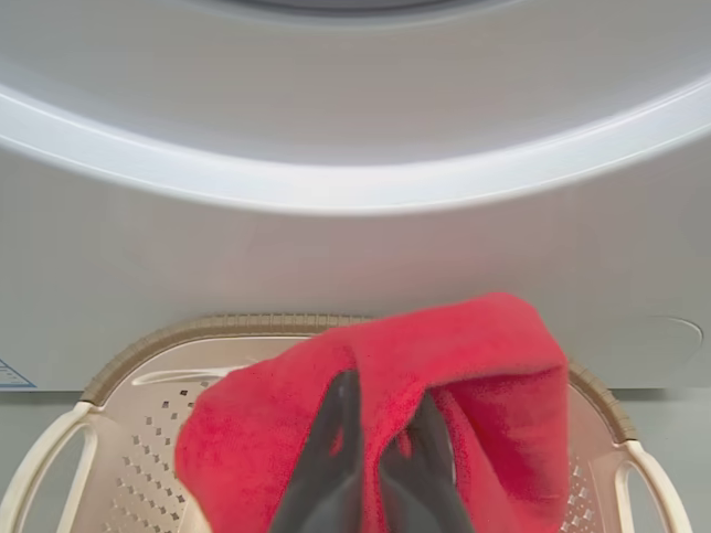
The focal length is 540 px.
Q: Is the spot at pixel 708,57 more than 7.8cm from where the picture was taken? Answer yes or no.
A: Yes
Q: Looking at this photo, what's the depth of the spot at pixel 106,225?
A: 24.7cm
Q: From where this photo was taken, how far away is the spot at pixel 115,135?
A: 22.2cm
Q: Estimate how far from the lens the spot at pixel 680,360 is.
A: 37.4cm
Q: Check whether the distance from the camera to the spot at pixel 148,220 is below 10cm. Answer yes or no.
A: No
Q: Would you say the spot at pixel 211,56 sits under 14cm away from the camera? Answer yes or no.
A: No
Q: How far does the spot at pixel 211,56 sit from the spot at pixel 106,225?
A: 9.6cm
